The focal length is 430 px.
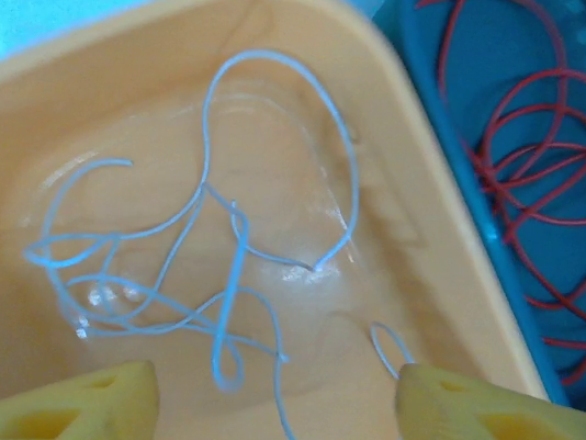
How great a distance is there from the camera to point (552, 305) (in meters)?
0.232

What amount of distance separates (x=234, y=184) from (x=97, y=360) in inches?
3.69

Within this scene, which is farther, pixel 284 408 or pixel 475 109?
pixel 475 109

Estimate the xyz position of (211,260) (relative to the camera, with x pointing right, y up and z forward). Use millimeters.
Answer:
(-36, -18, 188)

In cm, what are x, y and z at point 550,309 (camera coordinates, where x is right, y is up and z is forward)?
(13.9, -4.9, 23.7)

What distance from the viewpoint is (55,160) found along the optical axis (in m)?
0.165

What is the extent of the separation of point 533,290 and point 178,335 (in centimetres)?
18.5

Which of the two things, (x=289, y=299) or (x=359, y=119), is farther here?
(x=289, y=299)

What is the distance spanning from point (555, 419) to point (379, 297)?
0.457 feet

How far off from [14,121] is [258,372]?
0.453 ft

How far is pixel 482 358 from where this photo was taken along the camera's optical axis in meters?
0.172

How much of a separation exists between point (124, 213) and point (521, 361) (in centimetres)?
16.3

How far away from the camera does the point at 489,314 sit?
157mm

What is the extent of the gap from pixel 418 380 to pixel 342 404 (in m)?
0.134

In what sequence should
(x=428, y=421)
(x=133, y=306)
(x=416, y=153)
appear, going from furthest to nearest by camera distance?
(x=133, y=306), (x=416, y=153), (x=428, y=421)

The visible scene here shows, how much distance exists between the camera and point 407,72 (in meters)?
0.150

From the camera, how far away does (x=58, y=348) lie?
0.540 feet

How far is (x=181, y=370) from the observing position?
0.605ft

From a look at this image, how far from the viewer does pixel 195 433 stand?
0.186m

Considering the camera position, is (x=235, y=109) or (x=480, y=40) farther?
(x=480, y=40)

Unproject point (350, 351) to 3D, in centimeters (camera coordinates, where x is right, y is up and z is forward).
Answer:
(2.7, -6.2, 20.5)

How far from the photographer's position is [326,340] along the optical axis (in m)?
0.202

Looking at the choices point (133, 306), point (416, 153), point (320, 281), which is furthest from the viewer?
point (320, 281)
